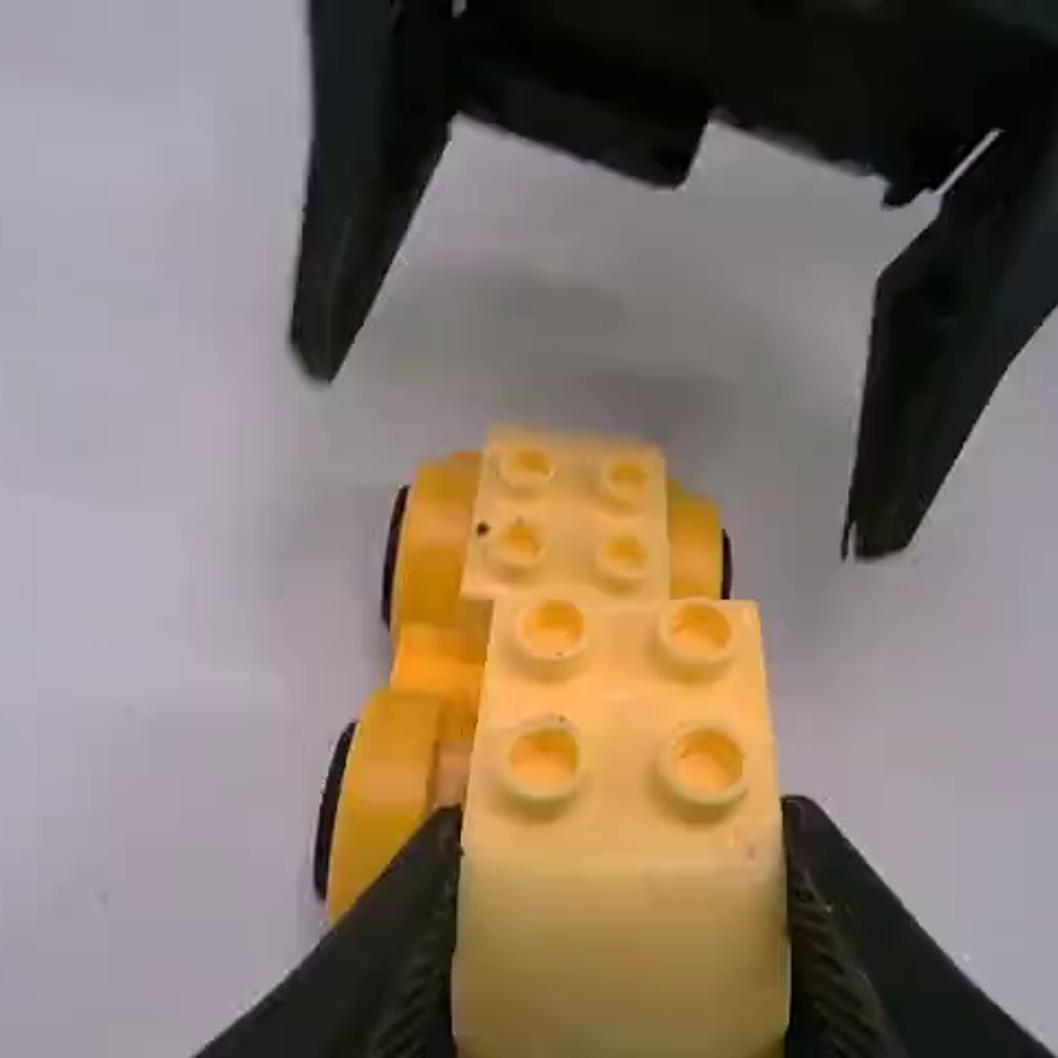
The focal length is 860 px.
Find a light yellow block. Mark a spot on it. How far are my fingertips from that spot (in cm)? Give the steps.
Where the fingertips would meet: pixel (625, 849), depth: about 9.5 cm
Light yellow block: pixel (624, 931), depth: about 8.0 cm
Forward = object depth - fingertip depth = 8.0 - 9.5 = -1.5 cm
Right of the fingertips: about 0.0 cm
Down from the fingertips: about 0.2 cm
Total distance = sqrt(forward^2 + right^2 + down^2) = sqrt((-1.5)^2 + 0.0^2 + 0.2^2) = 1.5 cm
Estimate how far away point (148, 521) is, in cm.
17.3
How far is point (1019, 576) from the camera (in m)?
0.21
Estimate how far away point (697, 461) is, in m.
0.21
